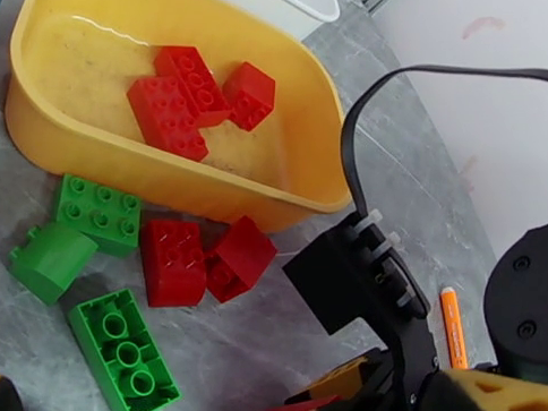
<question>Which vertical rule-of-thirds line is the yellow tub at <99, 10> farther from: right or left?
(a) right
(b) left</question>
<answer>a</answer>
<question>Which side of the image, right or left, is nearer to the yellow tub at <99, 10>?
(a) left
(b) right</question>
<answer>a</answer>
